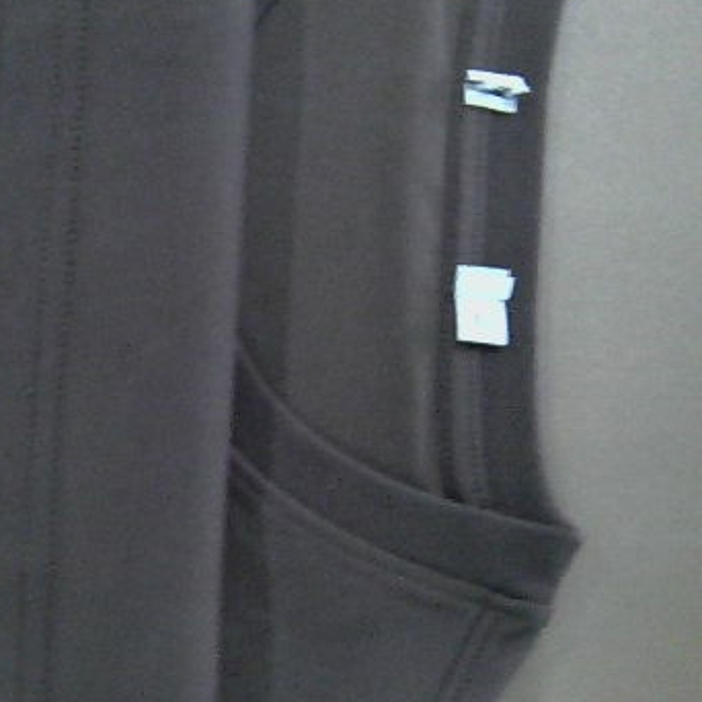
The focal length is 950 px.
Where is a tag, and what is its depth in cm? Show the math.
Position in the image: (485, 286)
Edges: (478, 341), (486, 268)
Span in pixels = √((486 − 478)² + (341 − 268)²) = 73 px
Physical span ≈ 1.8 cm
Distance from the camera = focal length × physical span / span in pixels = 950 × 1.8 / 73 = 23.4 cm
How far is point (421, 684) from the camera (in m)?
0.23
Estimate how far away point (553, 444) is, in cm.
22.9
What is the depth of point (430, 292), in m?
0.23
